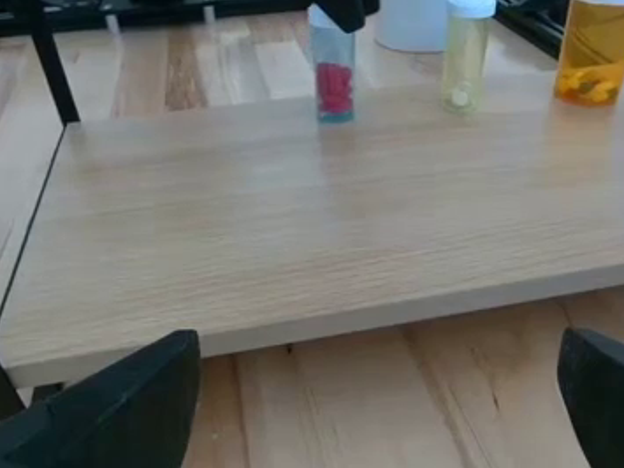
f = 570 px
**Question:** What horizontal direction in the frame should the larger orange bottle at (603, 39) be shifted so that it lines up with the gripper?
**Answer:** Left.

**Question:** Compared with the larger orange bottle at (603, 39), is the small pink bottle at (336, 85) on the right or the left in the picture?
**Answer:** Left.

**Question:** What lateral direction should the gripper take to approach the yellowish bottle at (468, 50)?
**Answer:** Right.

